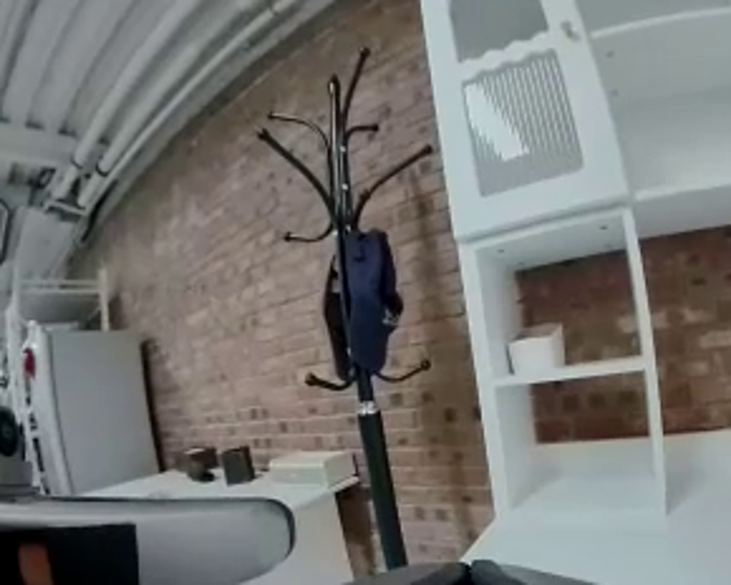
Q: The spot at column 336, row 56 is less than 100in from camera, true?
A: yes
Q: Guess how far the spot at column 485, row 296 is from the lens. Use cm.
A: 67.2cm
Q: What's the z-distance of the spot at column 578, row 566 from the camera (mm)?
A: 372mm
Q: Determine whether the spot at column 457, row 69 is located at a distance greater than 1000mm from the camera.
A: no
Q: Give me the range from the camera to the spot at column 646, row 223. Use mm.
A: 596mm
